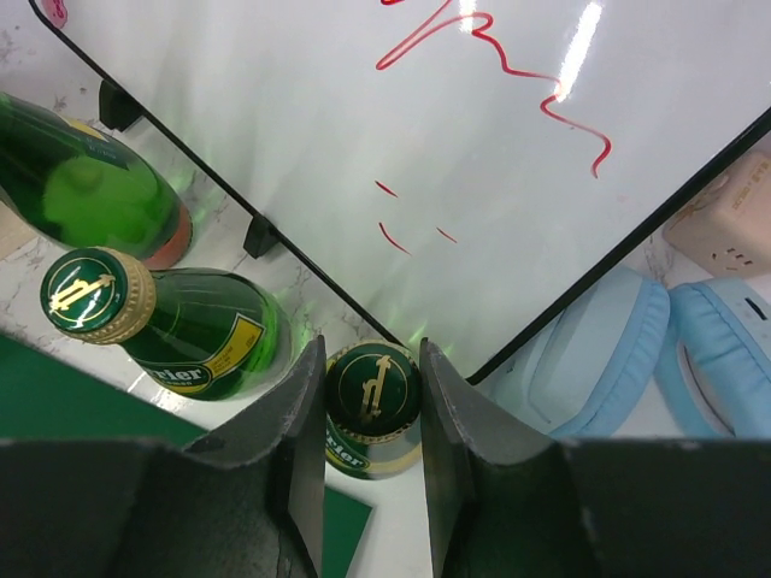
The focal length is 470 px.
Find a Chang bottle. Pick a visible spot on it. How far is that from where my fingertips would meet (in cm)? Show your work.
Where the fingertips would meet: at (377, 356), depth ≈ 14.9 cm
Chang bottle: at (74, 181), depth ≈ 21.9 cm
Forward = object depth − fingertip depth = 21.9 − 14.9 = 7.0 cm
Right of the fingertips ≈ -14.3 cm
Down from the fingertips ≈ -7.2 cm
Straight-line distance = √(forward² + right² + down²) = √(7.0² + (-14.3)² + (-7.2)²) = 17.5 cm
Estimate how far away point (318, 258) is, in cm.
29.7
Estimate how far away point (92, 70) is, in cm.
35.7
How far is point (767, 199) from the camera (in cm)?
28.3
